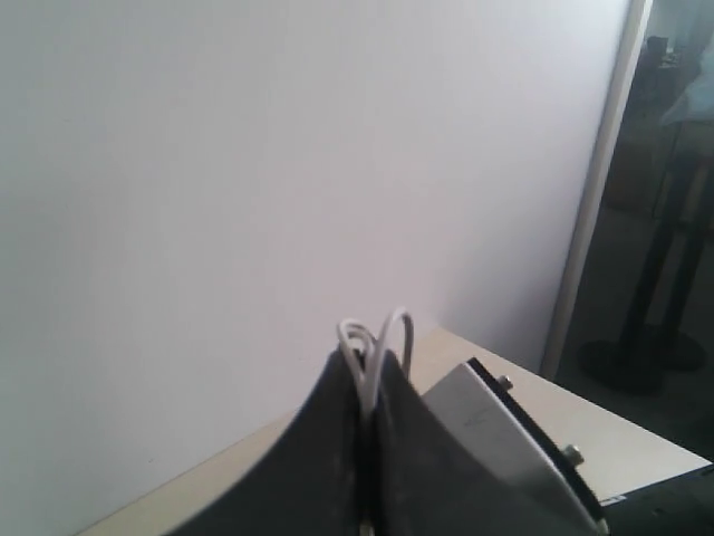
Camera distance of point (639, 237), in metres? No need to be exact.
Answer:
The distance between the lens and point (639, 237) is 3.54 m.
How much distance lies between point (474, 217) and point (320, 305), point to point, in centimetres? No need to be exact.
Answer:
The distance from point (474, 217) to point (320, 305) is 36 cm.
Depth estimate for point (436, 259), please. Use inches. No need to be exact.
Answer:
The depth of point (436, 259) is 36 in.
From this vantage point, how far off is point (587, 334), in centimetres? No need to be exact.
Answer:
The depth of point (587, 334) is 239 cm.
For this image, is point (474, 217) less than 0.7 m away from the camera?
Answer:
No
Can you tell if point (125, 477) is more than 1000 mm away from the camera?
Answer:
No
